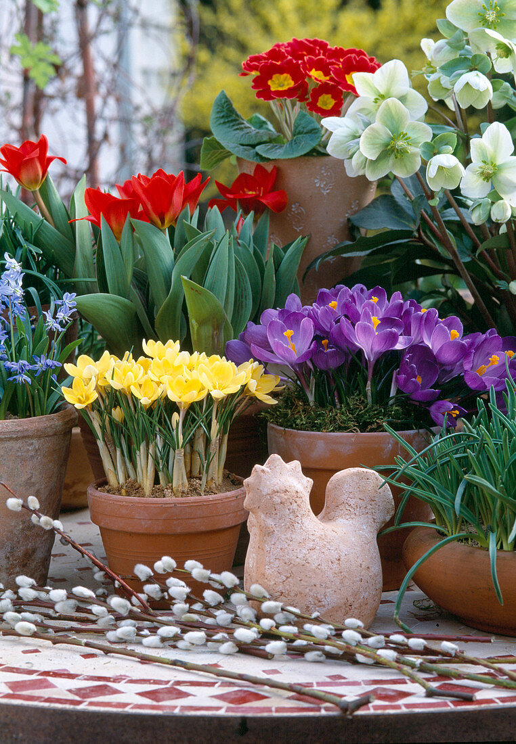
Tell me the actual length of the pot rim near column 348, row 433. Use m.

0.141

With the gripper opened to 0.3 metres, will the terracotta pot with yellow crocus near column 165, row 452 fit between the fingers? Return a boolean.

True

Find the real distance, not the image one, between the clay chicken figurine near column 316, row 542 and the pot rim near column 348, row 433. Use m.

0.119

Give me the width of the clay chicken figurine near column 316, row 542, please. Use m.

0.124

